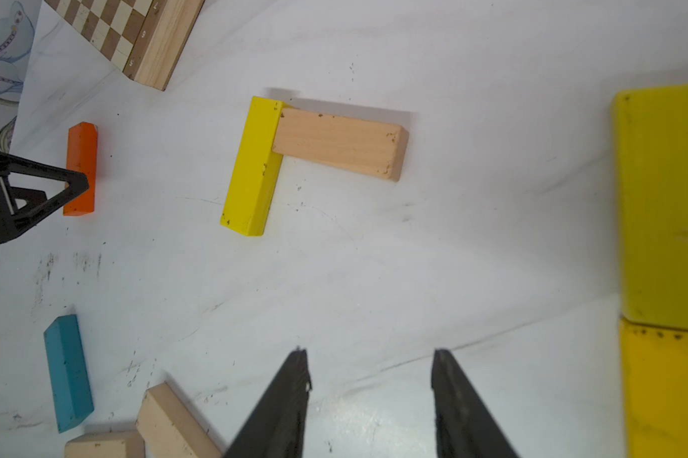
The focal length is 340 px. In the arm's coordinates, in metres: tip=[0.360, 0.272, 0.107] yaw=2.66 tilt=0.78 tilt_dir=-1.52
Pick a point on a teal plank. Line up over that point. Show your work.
Teal plank: at (66, 372)
Going straight down, the gripper lands at: (446, 319)
Offset right in the image ≈ -0.336 m
Offset up in the image ≈ -0.070 m
Image right, in the arm's axes = (cos(yaw), sin(yaw)) = (cos(2.66), sin(2.66)) = (-0.886, 0.463)
Image up, in the arm's axes = (-sin(yaw), cos(yaw)) = (-0.463, -0.886)
Move = offset right * image right + offset up * image up = -0.336 * (-0.886, 0.463) + (-0.070) * (-0.463, -0.886) = (0.330, -0.094) m
Goal = tip + move = (0.360, 0.272) + (0.330, -0.094) = (0.690, 0.178) m
Distance to move = sqrt(0.330^2 + (-0.094)^2) = 0.343 m
Already lined up (within 0.02 m)? 0.343 >= 0.02, so no
